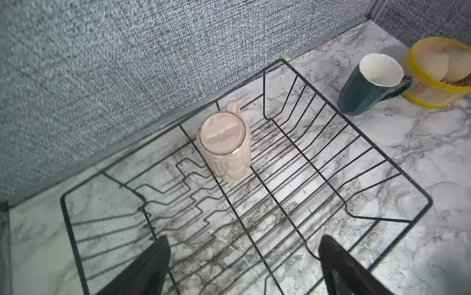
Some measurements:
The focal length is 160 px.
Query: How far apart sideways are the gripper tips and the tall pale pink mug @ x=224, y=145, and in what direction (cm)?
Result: 2.3 cm left
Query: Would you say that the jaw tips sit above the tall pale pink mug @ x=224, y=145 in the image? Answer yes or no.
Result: no
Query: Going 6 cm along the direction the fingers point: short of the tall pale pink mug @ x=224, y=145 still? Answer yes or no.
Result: yes
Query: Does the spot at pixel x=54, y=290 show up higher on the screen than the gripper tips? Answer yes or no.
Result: no
